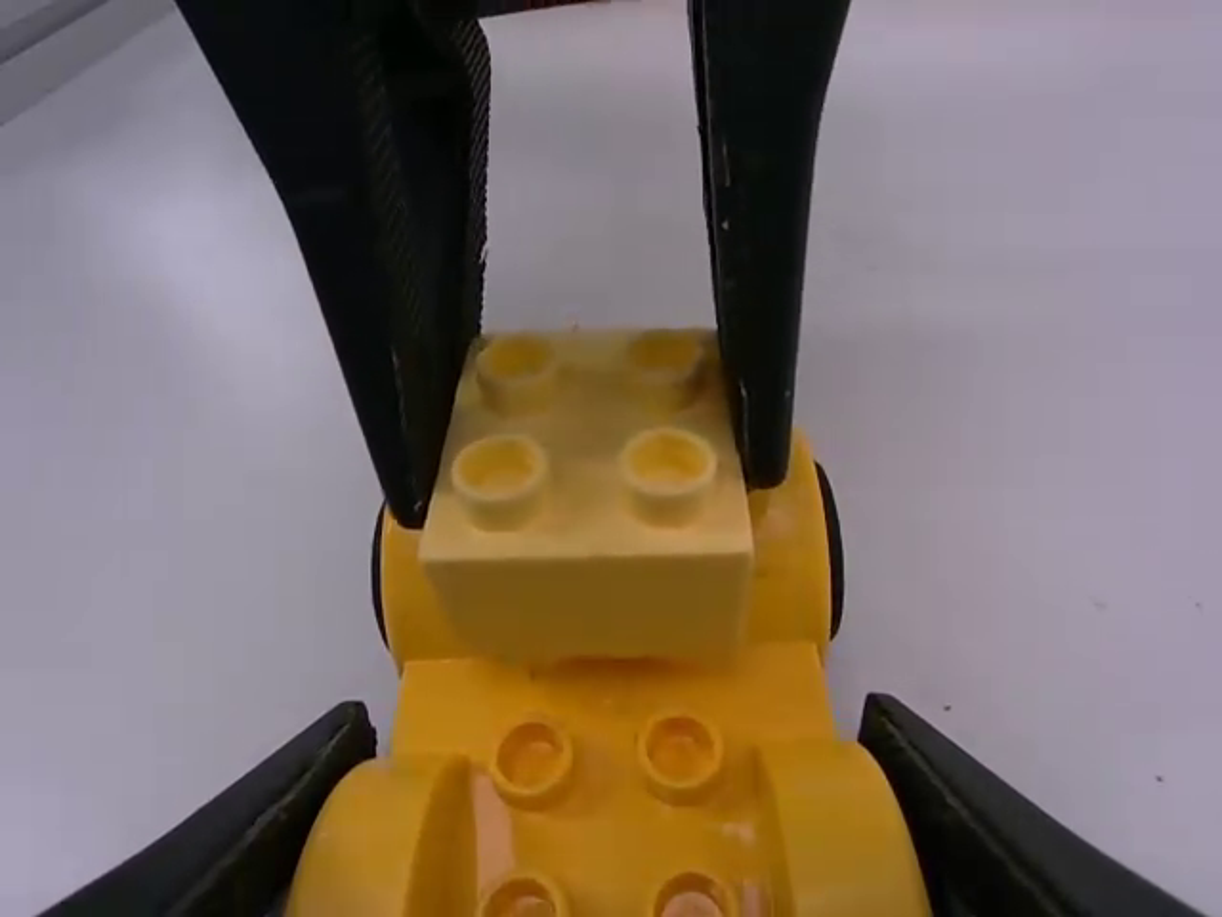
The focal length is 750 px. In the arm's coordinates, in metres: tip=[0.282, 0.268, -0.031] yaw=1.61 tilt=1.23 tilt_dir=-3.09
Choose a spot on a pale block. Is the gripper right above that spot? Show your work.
Pale block: at (589, 461)
Spot straight below the gripper: (618, 742)
Offset right in the image ≈ 0.000 m
Offset up in the image ≈ 0.016 m
Image right, in the arm's axes = (cos(yaw), sin(yaw)) = (cos(1.61), sin(1.61)) = (-0.039, 0.999)
Image up, in the arm's axes = (-sin(yaw), cos(yaw)) = (-0.999, -0.039)
Move = offset right × image right + offset up × image up = 0.000 × (-0.039, 0.999) + 0.016 × (-0.999, -0.039) = (-0.016, -0.001) m
New position = tip + move = (0.282, 0.268) + (-0.016, -0.001) = (0.266, 0.267) m
Distance to move = √((-0.016)² + (-0.001)²) = 0.016 m
Lined up (within 0.02 m)? 0.016 < 0.02, so yes
